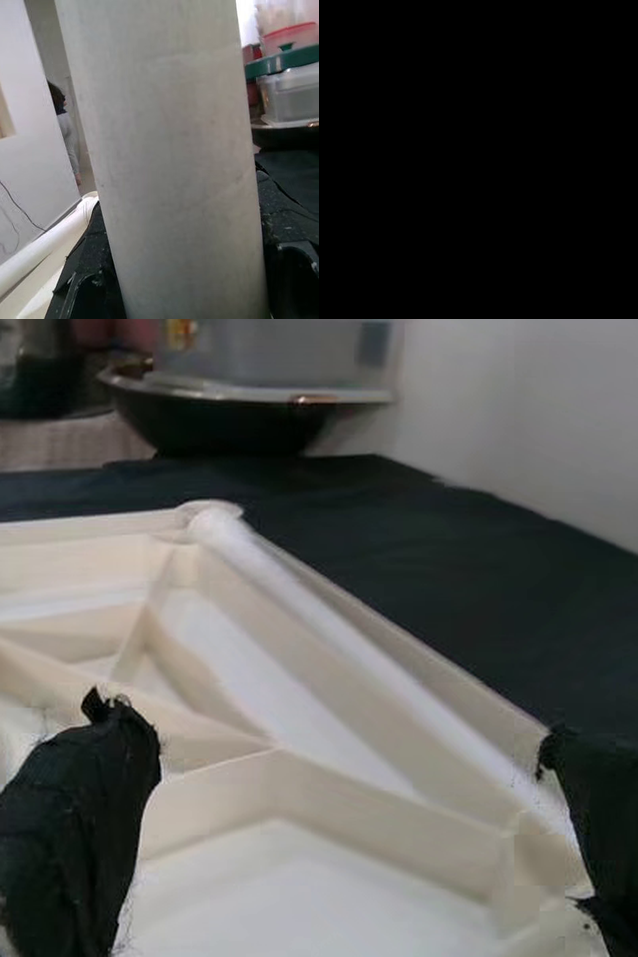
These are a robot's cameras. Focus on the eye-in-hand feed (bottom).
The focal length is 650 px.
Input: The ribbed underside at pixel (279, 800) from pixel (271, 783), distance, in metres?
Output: 0.008 m
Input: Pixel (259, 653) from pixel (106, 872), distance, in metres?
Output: 0.328 m
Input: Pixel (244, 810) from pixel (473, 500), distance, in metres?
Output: 0.631 m
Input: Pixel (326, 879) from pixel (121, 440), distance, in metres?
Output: 0.972 m
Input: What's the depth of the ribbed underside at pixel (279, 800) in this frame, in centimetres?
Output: 28.6 cm
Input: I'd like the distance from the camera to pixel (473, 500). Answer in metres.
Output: 0.815 m
